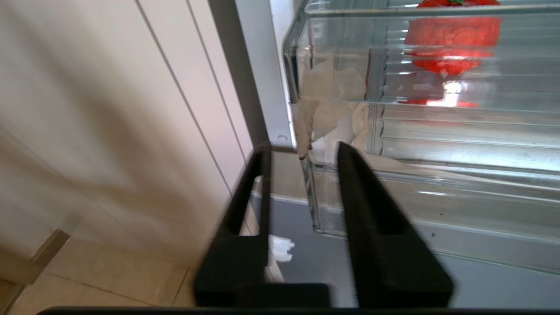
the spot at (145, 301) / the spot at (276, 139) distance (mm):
1050
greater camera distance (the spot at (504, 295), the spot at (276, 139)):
spot at (504, 295)
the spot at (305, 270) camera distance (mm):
548
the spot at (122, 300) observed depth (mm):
1081
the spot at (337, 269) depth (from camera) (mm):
521
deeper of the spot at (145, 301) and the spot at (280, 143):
spot at (145, 301)
